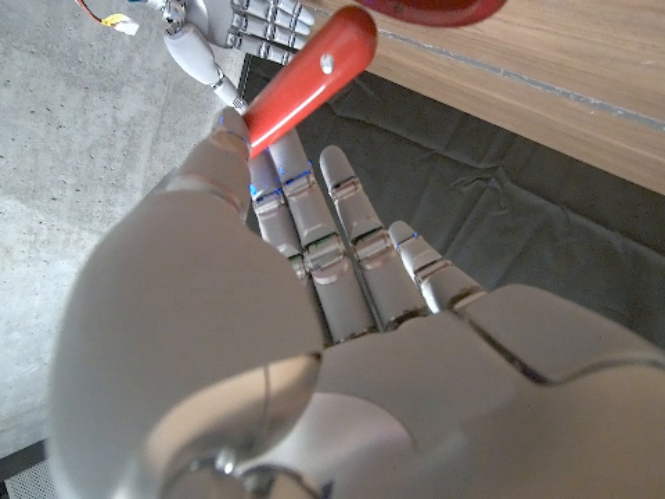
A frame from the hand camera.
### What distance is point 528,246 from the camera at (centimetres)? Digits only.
57.8

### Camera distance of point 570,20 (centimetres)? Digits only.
22.0

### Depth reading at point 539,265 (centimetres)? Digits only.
57.0

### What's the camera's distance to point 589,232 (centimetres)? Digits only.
53.2

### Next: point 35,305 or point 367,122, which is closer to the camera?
point 367,122

